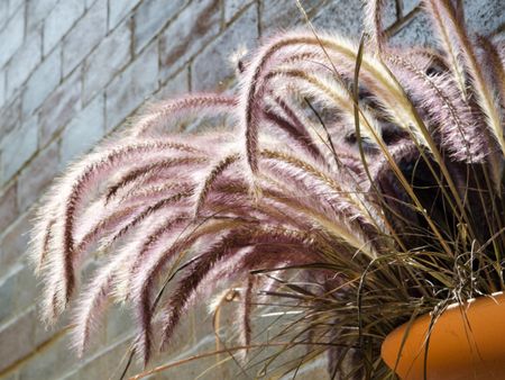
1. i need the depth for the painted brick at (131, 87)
2.30 m
